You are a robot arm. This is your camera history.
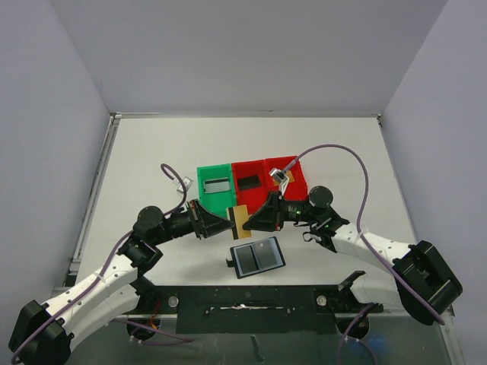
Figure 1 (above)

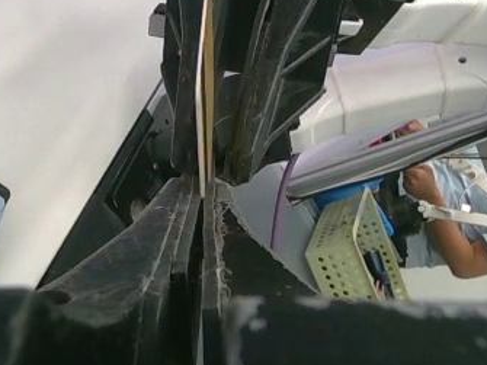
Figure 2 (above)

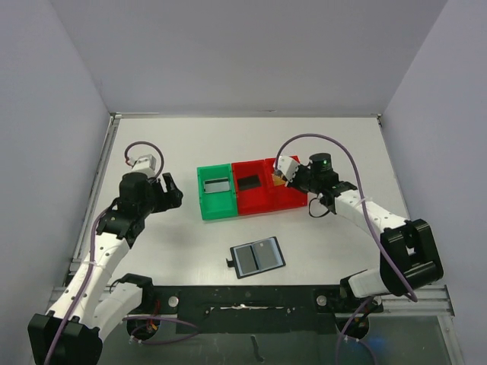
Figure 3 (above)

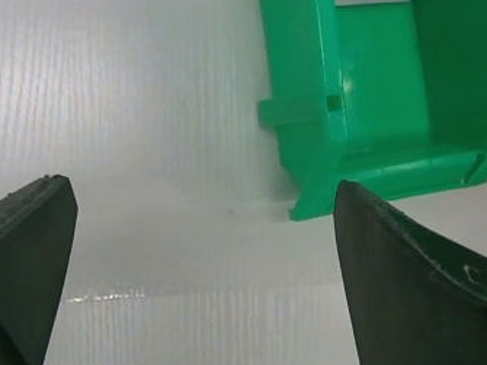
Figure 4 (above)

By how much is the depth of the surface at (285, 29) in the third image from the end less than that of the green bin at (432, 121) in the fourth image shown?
0.161 meters
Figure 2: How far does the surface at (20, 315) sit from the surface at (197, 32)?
0.155 meters
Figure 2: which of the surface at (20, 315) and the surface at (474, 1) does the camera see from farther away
the surface at (474, 1)
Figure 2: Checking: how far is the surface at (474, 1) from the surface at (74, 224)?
0.326 meters
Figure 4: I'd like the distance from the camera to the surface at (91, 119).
0.282 meters
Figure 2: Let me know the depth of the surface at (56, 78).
0.466 meters
